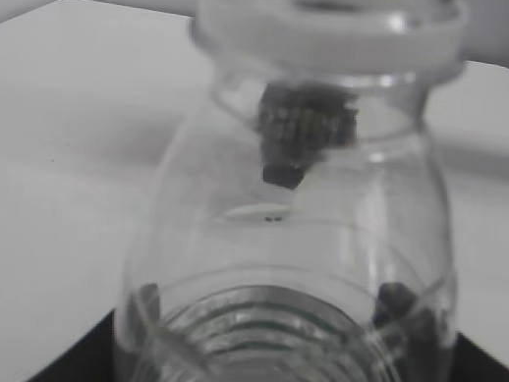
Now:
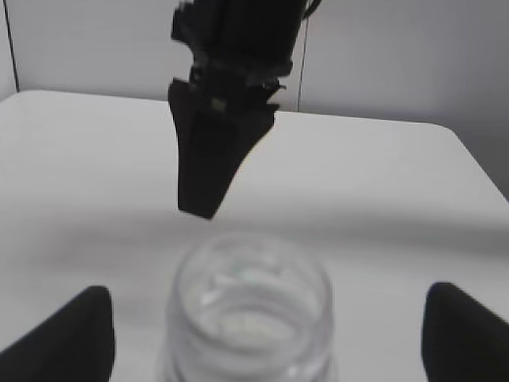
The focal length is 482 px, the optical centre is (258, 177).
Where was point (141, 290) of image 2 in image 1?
[185, 182]
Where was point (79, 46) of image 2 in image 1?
out of view
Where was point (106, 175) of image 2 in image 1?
[150, 78]
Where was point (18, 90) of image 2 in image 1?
out of view
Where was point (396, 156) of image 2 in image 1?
[459, 91]
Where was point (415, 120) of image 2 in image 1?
[479, 60]
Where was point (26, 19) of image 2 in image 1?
out of view
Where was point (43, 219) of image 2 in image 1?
[85, 110]
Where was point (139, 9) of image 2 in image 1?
out of view
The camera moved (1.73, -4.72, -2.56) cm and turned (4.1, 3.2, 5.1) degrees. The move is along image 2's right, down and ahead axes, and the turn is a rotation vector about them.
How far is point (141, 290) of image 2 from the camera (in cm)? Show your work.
Same point in image 1: (185, 182)
Lens distortion: small
With the camera's turn undone = (185, 182) rotated by (-4.1, -3.2, -5.1) degrees = (159, 225)
Shift in y = 225 - 290 = -65 px
Pixels from centre = 225 - 177 = 48 px
Depth = (focal length * move down - pixels from centre * move ahead) / shift = (482 * (-4.72) - 48 * (-2.56)) / (-65) = (-2275.04 - (-122.88)) / (-65) = -2152.16 / (-65) = 33.1 cm
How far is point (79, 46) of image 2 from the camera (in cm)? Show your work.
Same point in image 1: out of view, so can't triangulate
Depth: about 66.1 cm
